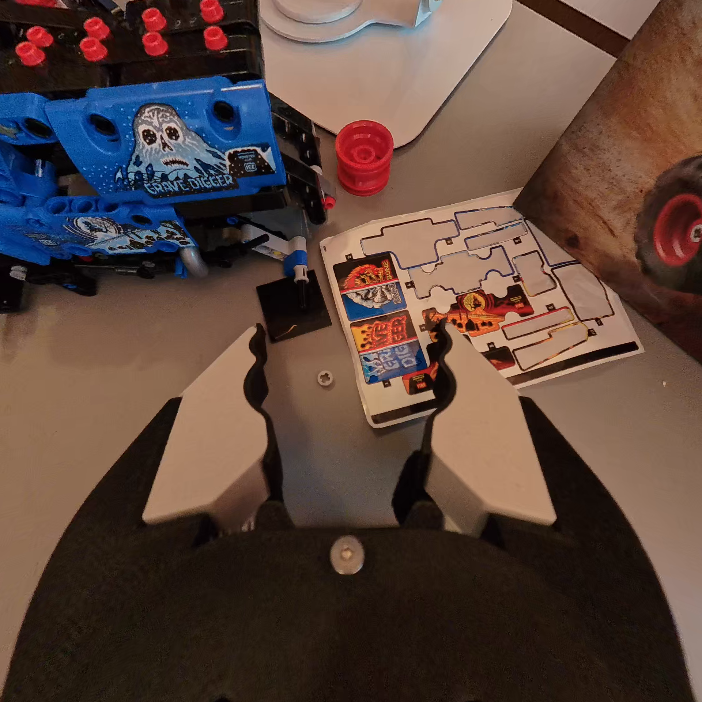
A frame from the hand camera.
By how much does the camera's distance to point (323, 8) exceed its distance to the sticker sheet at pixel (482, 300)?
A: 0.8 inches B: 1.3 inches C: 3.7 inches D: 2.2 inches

B: 1.3 inches

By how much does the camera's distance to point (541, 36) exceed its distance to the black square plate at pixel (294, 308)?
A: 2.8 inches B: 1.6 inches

B: 1.6 inches

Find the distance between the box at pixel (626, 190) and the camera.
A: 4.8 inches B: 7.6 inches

A: 4.8 inches

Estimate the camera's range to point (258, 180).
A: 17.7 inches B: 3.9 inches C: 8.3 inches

B: 3.9 inches

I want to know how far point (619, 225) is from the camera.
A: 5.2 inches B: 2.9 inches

A: 5.2 inches

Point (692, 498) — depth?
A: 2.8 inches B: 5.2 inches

B: 5.2 inches

